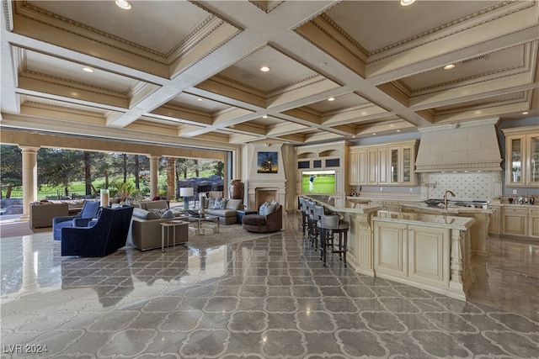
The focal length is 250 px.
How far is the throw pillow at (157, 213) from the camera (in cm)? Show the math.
Edge pixels: (149, 210), (167, 209)
Physical size ≈ 39.7 cm
Size in pixels = √((167 − 149)² + (210 − 209)²) = 18 px
Depth = focal length × physical size ÷ size in pixels = 250 × 39.7 ÷ 18 = 551.4 cm
